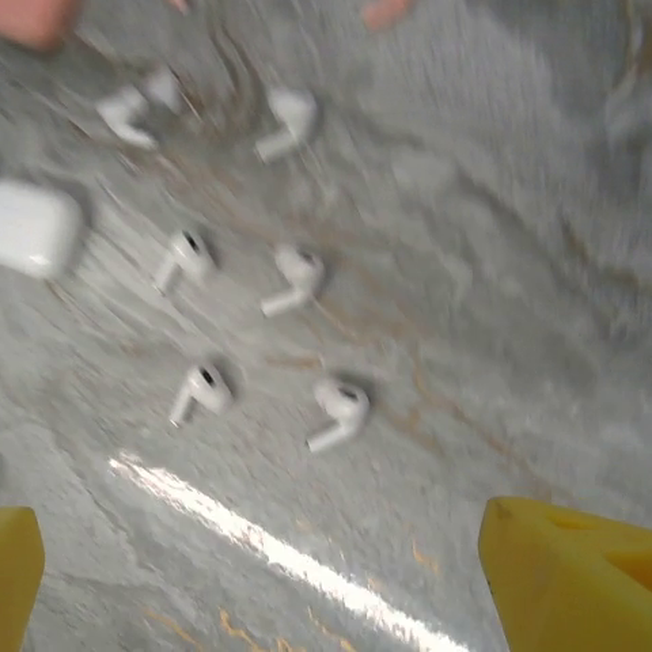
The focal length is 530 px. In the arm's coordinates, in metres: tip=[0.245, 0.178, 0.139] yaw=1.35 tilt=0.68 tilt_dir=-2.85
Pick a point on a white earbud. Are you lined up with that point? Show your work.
White earbud: pixel (302, 268)
Going straight down, the gripper lands at: (376, 455)
Error right in the image ≈ -0.023 m
Error up in the image ≈ 0.075 m
Image right, in the arm's axes = (cos(yaw), sin(yaw)) = (cos(1.35), sin(1.35)) = (0.219, 0.976)
Image up, in the arm's axes = (-sin(yaw), cos(yaw)) = (-0.976, 0.219)
Move = error right × image right + error up × image up = -0.023 × (0.219, 0.976) + 0.075 × (-0.976, 0.219) = (-0.078, -0.006) m
New position = tip + move = (0.245, 0.178) + (-0.078, -0.006) = (0.167, 0.172) m
Distance to move = √((-0.078)² + (-0.006)²) = 0.078 m
Lined up (within 0.02 m)? 0.078 ≥ 0.02, so no
